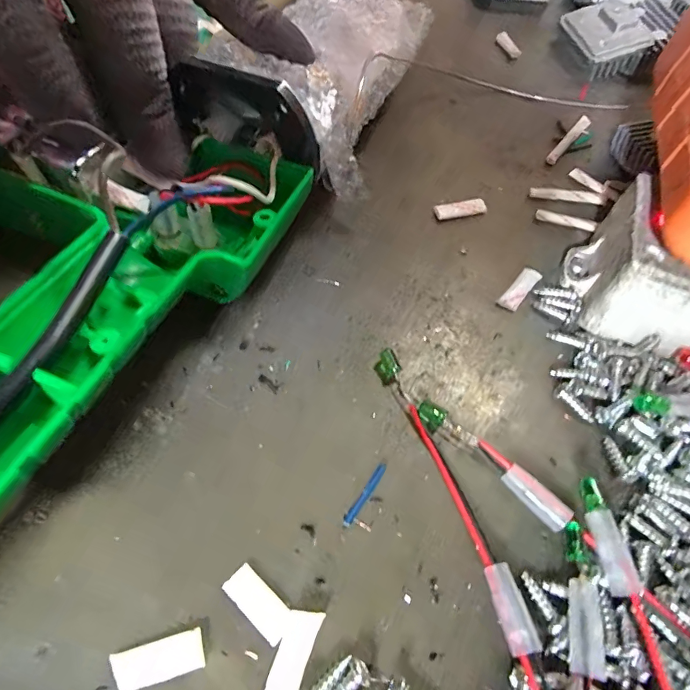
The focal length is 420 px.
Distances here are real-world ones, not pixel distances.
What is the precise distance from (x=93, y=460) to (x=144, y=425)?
15mm

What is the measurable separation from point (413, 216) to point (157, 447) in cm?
12.8

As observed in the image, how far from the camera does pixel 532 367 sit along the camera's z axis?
0.140 metres

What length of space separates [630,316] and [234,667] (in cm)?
14.6

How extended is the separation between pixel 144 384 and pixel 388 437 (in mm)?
77

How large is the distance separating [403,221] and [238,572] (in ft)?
0.445

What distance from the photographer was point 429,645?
0.331ft

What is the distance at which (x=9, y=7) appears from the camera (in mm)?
103

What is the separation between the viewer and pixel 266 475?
117 millimetres

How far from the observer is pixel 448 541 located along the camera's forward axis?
112 mm

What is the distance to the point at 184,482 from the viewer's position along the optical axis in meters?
0.114

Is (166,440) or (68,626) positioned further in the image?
(166,440)

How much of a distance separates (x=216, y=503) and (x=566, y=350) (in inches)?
4.69

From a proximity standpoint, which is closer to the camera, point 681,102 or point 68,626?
point 68,626

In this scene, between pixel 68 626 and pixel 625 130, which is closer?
pixel 68 626

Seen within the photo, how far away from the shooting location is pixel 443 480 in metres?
0.119

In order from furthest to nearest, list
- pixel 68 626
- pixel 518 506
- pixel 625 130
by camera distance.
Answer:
1. pixel 625 130
2. pixel 518 506
3. pixel 68 626

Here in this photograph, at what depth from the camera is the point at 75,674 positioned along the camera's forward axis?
0.092 meters

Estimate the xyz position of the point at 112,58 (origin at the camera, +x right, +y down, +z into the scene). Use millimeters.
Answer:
(-67, -82, 121)

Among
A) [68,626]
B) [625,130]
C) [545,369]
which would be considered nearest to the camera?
[68,626]

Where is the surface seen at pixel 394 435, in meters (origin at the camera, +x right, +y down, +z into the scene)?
(0.015, 0.027, 0.126)

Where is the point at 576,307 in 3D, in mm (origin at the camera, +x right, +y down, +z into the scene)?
(81, -13, 147)

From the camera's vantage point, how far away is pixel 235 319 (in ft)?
0.466
